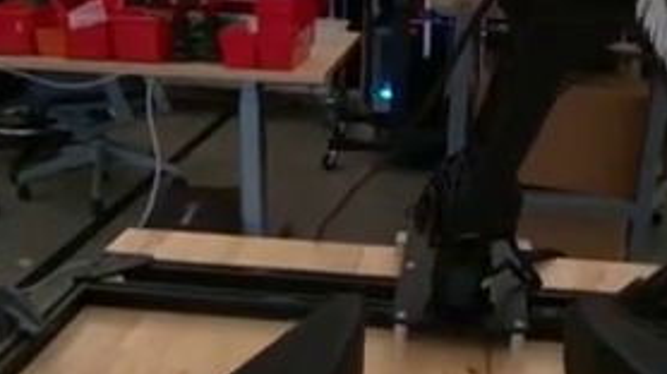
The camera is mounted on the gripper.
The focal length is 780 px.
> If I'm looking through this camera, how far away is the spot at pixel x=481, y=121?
60.4 centimeters
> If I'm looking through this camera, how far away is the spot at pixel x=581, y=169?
231.2 centimeters
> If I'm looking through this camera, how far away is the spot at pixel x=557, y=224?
235.7 centimeters
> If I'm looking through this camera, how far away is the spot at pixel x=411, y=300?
72.8 centimeters
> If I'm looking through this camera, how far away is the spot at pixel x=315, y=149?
397.1 centimeters
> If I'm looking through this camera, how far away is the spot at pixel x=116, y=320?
75.2 centimeters
